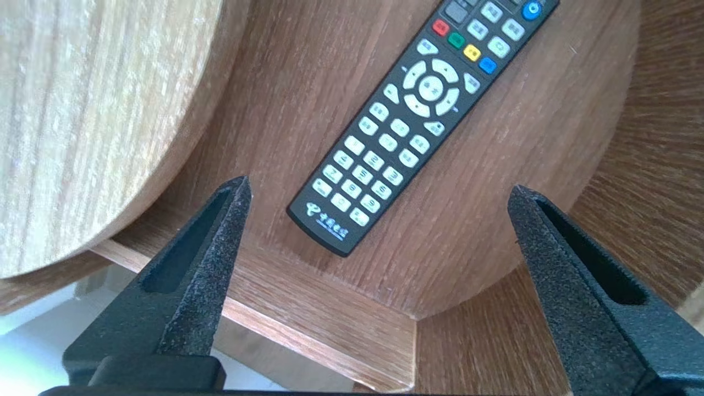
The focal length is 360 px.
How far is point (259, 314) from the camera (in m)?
0.201
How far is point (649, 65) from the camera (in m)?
0.187
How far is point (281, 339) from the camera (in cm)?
20.1
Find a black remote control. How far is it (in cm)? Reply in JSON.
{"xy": [475, 33], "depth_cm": 19.4}
